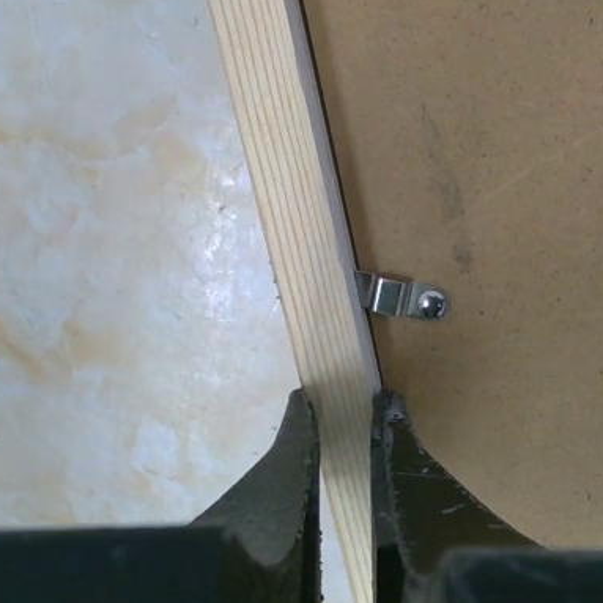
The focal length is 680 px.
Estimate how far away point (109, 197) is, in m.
0.165
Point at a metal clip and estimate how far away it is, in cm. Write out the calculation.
Position in the image: (391, 296)
Edges: (358, 289), (447, 308)
Span in pixels = sqrt((447 - 358)^2 + (308 - 289)^2) = 91 px
Actual span ≈ 2.0 cm
Depth = focal length * actual span / span in pixels = 680 * 2.0 / 91 = 14.9 cm
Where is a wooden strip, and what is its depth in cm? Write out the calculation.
Position in the image: (295, 238)
Edges: (281, 301), (354, 285)
Span in pixels = sqrt((354 - 281)^2 + (301 - 285)^2) = 75 px
Actual span ≈ 1.7 cm
Depth = focal length * actual span / span in pixels = 680 * 1.7 / 75 = 15.4 cm
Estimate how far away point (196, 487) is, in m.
0.184
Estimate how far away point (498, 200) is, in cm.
14.1
